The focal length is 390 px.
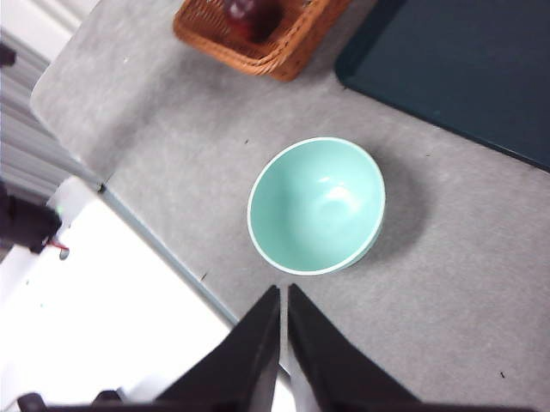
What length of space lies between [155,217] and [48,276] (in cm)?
17.7

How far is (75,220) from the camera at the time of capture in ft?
1.716

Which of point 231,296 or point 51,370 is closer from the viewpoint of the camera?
point 231,296

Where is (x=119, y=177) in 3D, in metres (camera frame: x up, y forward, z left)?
(0.037, 0.517, 0.216)

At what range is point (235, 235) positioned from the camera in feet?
1.334

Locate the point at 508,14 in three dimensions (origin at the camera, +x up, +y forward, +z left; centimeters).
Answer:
(17.5, 35.5, -20.7)

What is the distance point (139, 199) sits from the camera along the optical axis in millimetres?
486

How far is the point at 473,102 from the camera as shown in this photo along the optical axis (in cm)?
34.1

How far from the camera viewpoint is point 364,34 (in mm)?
418

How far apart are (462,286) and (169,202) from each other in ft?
1.062

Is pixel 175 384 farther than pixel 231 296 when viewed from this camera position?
No

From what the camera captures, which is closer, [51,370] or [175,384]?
[175,384]

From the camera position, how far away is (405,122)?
0.366 meters

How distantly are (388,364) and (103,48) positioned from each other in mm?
637

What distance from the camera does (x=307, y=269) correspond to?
30.7 cm

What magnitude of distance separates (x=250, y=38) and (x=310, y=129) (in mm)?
155

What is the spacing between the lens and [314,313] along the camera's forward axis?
10.0 centimetres

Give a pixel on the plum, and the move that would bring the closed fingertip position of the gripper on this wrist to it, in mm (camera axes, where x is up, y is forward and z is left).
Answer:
[249,16], offset (243, 318, 38)
